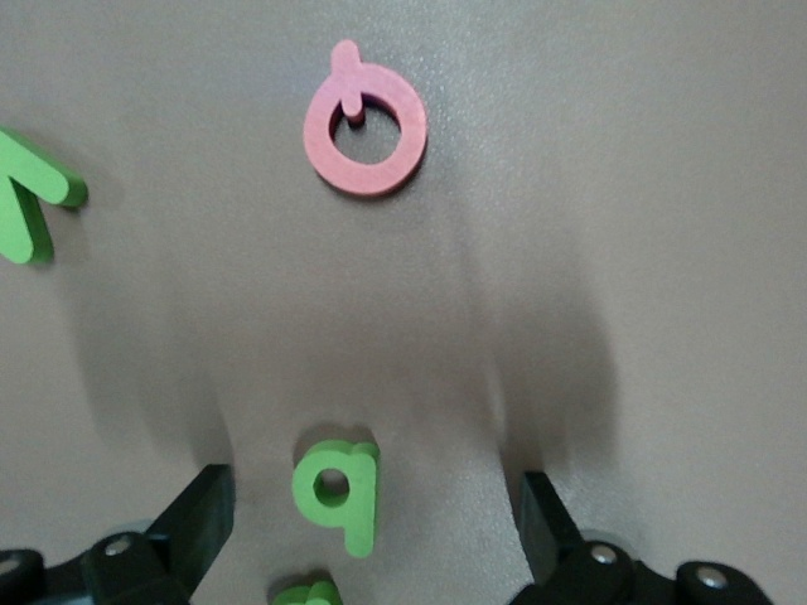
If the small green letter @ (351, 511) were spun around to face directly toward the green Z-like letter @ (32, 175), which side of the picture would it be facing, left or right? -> left
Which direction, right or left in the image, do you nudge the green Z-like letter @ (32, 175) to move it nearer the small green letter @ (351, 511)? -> right
